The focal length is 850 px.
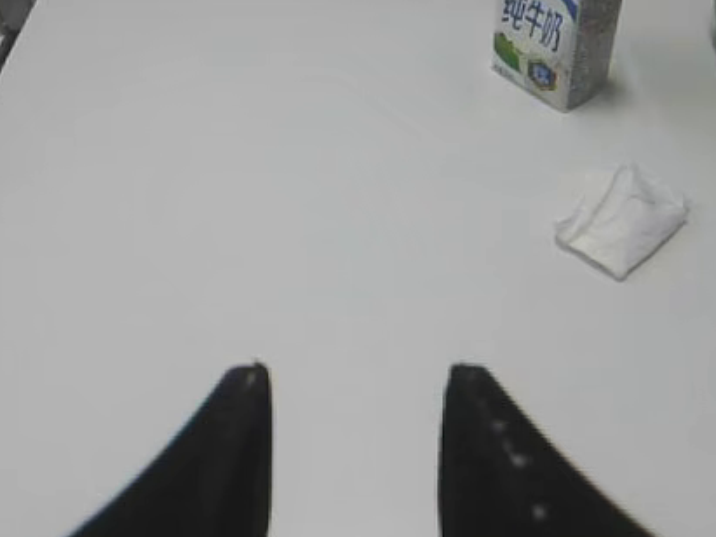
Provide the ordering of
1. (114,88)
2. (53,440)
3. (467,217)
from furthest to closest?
(114,88)
(467,217)
(53,440)

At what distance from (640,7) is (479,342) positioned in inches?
11.83

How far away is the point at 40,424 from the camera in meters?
0.390

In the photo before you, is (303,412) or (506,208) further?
(506,208)

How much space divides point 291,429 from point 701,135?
28.7 centimetres

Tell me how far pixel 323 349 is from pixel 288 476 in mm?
65

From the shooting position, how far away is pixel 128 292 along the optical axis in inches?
17.19

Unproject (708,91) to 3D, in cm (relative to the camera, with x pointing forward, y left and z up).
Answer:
(51.3, -20.9, 10.6)

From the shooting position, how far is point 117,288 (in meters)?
0.438

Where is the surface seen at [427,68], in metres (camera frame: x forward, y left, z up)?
(0.545, -0.045, 0.129)

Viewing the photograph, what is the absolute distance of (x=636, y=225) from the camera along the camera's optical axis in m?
0.427

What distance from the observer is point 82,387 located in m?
0.402

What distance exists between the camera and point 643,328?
1.327ft

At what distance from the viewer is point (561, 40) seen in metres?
0.462

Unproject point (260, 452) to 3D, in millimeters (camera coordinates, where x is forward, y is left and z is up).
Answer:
(107, 12, -23)

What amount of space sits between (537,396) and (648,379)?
50 mm

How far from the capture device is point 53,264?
0.451m

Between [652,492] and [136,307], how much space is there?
0.823 feet

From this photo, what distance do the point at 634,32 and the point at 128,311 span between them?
368 millimetres

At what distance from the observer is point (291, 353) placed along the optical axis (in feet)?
1.344

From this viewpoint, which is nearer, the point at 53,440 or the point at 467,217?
the point at 53,440

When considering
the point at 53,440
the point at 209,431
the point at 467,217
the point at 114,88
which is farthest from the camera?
the point at 114,88

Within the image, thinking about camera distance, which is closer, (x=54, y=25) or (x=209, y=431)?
(x=209, y=431)
